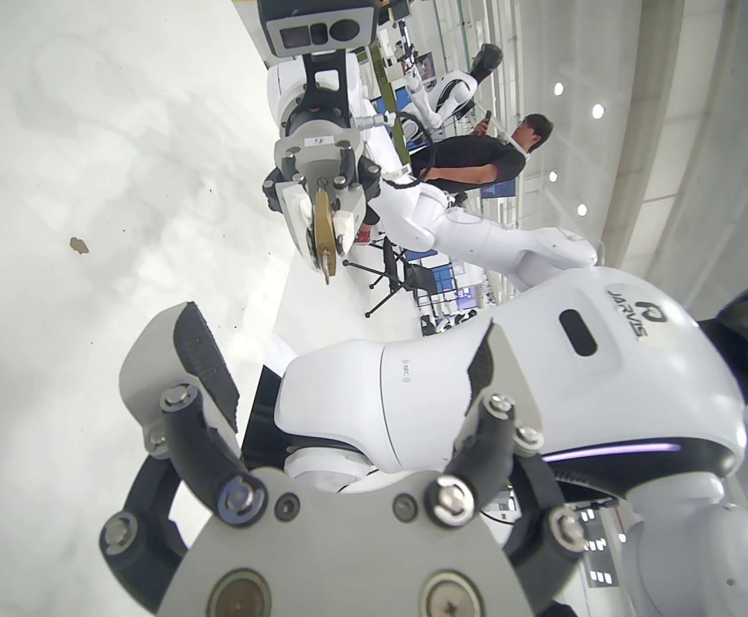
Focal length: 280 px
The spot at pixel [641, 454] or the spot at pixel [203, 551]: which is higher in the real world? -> the spot at pixel [641, 454]
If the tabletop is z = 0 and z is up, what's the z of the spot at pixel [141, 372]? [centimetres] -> 17.8 centimeters
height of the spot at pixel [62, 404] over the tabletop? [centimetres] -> 0.0 centimeters
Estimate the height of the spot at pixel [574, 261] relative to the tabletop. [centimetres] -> 47.4 centimeters
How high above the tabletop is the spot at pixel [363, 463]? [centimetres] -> 8.5 centimeters
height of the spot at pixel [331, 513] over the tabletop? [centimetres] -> 22.9 centimeters
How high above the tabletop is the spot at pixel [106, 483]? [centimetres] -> 0.0 centimeters
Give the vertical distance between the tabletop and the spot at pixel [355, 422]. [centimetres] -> 9.4 centimeters
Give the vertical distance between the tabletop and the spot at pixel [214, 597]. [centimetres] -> 21.3 centimeters
